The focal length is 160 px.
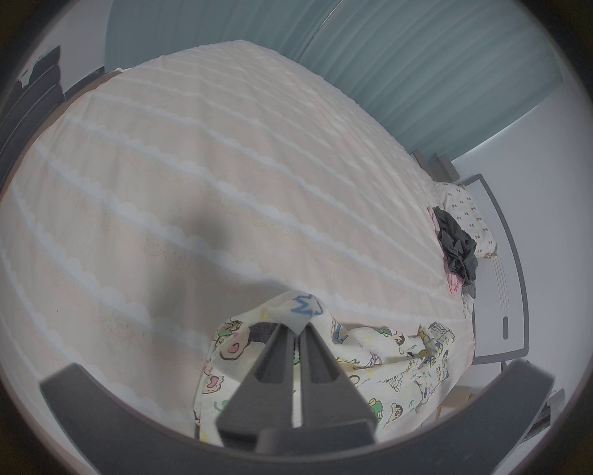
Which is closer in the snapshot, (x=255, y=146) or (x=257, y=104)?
(x=255, y=146)

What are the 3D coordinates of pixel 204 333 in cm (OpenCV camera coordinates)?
(-7.9, 8.3, 11.5)

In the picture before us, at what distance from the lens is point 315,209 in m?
0.23

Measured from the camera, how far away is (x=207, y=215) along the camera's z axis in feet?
0.50

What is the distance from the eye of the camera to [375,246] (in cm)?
28.0

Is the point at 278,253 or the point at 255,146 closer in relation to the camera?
the point at 278,253

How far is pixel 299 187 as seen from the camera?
0.23m

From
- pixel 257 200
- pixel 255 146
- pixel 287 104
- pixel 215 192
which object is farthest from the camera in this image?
pixel 287 104

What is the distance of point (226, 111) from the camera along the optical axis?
220mm

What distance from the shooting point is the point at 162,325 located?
99 millimetres

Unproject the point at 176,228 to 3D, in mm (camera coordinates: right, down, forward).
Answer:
(-115, -9, 134)

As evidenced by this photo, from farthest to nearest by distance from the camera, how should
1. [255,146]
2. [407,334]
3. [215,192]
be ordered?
[407,334], [255,146], [215,192]

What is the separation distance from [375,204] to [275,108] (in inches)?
12.11

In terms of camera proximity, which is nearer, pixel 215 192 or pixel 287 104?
pixel 215 192

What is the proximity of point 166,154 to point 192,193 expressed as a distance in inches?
2.74

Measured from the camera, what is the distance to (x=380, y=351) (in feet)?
0.55

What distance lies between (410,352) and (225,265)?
340 mm

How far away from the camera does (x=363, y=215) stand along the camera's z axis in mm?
294

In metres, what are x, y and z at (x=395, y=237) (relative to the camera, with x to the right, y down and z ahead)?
(0.229, 0.000, 0.335)

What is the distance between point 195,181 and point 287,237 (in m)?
0.13

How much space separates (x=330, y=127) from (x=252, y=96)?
0.22m

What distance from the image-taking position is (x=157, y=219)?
0.413ft

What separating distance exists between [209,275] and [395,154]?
890mm
